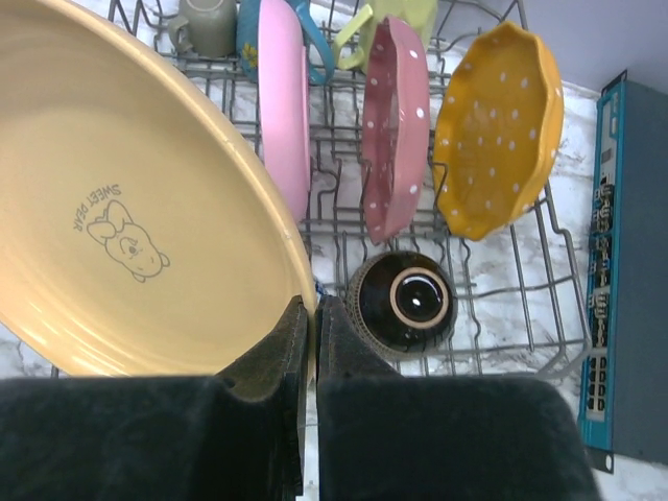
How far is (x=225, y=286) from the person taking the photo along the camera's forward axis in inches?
6.77

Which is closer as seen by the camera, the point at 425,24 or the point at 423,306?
the point at 423,306

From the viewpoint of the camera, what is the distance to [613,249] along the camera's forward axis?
0.45 meters

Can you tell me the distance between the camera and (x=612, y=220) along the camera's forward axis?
46.4 cm

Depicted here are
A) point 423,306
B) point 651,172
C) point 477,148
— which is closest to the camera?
point 423,306

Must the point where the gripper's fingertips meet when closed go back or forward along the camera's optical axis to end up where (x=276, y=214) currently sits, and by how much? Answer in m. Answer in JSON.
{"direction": "back", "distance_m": 0.034}

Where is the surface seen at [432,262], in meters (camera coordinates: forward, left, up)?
(0.388, -0.090, -0.008)

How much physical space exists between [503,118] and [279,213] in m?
0.32

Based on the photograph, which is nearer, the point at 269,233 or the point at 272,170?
the point at 269,233

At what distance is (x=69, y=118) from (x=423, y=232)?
36.8 cm

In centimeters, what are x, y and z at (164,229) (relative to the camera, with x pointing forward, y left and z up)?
(16.8, 7.1, 1.0)

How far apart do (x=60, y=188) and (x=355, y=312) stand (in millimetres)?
263

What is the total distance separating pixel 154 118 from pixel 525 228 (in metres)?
0.45

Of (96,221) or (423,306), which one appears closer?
(96,221)

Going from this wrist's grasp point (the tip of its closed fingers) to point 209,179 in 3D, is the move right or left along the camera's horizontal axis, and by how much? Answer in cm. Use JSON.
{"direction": "left", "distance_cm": 3.9}

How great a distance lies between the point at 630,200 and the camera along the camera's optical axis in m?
0.46

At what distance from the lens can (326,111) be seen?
483 mm

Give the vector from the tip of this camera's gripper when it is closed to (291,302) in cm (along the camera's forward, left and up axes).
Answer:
(-0.9, 1.0, 0.3)

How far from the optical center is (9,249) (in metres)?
0.20

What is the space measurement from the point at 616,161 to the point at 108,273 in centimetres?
54.2

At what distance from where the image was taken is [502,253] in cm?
47.0

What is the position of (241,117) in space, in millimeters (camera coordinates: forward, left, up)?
(467, 110, 156)

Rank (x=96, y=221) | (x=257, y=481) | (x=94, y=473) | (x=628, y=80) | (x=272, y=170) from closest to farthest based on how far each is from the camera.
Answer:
(x=94, y=473) < (x=257, y=481) < (x=96, y=221) < (x=272, y=170) < (x=628, y=80)

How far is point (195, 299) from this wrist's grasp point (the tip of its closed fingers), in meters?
0.07

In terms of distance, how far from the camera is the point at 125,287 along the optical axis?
7.77 inches

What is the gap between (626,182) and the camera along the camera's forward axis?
0.47 meters

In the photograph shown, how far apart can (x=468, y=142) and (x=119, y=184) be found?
36.3 cm
